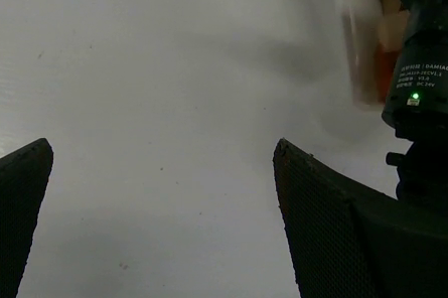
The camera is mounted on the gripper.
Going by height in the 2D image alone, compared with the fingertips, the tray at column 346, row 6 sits higher.
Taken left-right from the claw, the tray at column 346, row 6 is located 17.3cm to the right.
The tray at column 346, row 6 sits 38.9cm from the camera.
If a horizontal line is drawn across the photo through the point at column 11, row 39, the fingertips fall below it.
